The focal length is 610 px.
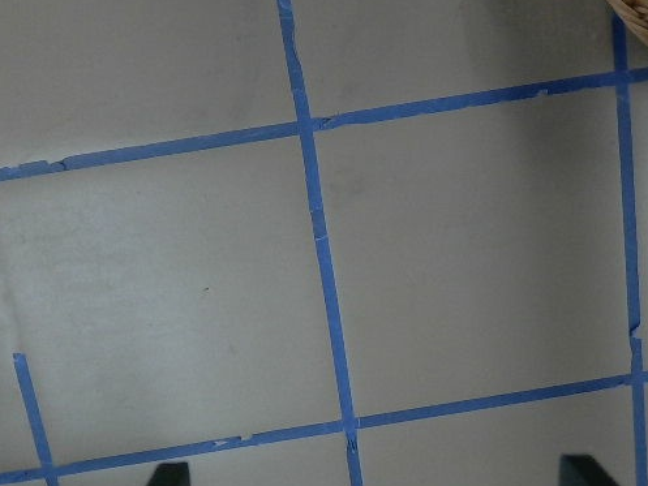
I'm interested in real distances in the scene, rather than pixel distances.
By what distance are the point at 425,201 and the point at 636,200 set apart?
163 mm

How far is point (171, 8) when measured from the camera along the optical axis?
1.406 ft

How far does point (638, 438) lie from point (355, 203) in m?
0.308

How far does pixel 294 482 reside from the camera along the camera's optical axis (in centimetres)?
49.4

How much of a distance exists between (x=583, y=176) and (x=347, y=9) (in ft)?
0.705

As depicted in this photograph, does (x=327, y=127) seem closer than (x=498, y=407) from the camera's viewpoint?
Yes

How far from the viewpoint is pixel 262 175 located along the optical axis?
45.0 cm

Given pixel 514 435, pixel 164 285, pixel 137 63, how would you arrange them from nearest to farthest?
pixel 137 63 < pixel 164 285 < pixel 514 435

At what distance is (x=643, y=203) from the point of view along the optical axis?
464 millimetres

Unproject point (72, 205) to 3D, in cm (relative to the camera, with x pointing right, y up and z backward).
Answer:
(-18.6, 2.8, -45.0)

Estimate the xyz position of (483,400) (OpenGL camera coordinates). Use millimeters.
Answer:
(128, -127, -487)

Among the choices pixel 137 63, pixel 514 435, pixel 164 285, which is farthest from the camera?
pixel 514 435

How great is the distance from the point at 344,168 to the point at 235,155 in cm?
8.1

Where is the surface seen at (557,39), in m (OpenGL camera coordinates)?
(0.169, 0.147, -0.441)

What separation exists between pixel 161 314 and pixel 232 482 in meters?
0.152

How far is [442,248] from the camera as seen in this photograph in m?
0.465

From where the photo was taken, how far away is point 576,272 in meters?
0.472

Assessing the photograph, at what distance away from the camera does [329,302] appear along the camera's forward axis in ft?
1.539

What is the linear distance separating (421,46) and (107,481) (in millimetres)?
419

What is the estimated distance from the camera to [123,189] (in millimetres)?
449

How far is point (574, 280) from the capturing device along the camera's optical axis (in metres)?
0.473

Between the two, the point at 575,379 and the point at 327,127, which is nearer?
the point at 327,127

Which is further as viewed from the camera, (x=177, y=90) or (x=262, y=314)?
(x=262, y=314)
